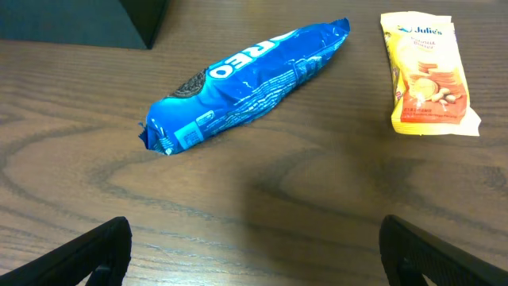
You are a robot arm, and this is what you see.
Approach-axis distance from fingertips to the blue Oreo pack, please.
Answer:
11.8 cm.
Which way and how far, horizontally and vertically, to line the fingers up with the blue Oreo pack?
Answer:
1.4 cm left / 2.5 cm up.
